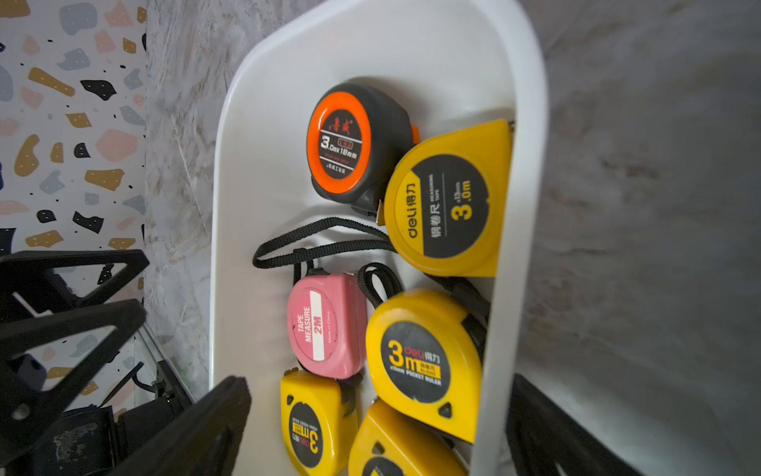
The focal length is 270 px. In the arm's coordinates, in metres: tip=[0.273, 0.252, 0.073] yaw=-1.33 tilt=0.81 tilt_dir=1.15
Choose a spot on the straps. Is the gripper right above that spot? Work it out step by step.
Straps: pixel (339, 248)
Where the gripper would land: (415, 362)
Gap right in the picture ≈ -0.057 m
Gap up in the picture ≈ 0.044 m
Picture right, in the arm's axes = (cos(yaw), sin(yaw)) = (cos(-1.33), sin(-1.33)) = (0.238, -0.971)
Picture up, in the arm's axes = (-sin(yaw), cos(yaw)) = (0.971, 0.238)
Move = gap right × picture right + gap up × picture up = -0.057 × (0.238, -0.971) + 0.044 × (0.971, 0.238) = (0.029, 0.066) m
Goal = tip + move = (0.273, 0.252) + (0.029, 0.066) = (0.302, 0.318) m
Distance to move = √(0.029² + 0.066²) = 0.072 m
Lined up (within 0.02 m)? 0.072 ≥ 0.02, so no
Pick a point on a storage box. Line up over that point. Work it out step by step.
Storage box: pixel (255, 144)
Where the gripper would land: (415, 362)
Gap right in the picture ≈ -0.102 m
Gap up in the picture ≈ 0.103 m
Picture right, in the arm's axes = (cos(yaw), sin(yaw)) = (cos(-1.33), sin(-1.33)) = (0.238, -0.971)
Picture up, in the arm's axes = (-sin(yaw), cos(yaw)) = (0.971, 0.238)
Move = gap right × picture right + gap up × picture up = -0.102 × (0.238, -0.971) + 0.103 × (0.971, 0.238) = (0.076, 0.124) m
Goal = tip + move = (0.273, 0.252) + (0.076, 0.124) = (0.349, 0.376) m
Distance to move = √(0.076² + 0.124²) = 0.145 m
Lined up before moving (within 0.02 m)? 0.145 ≥ 0.02, so no
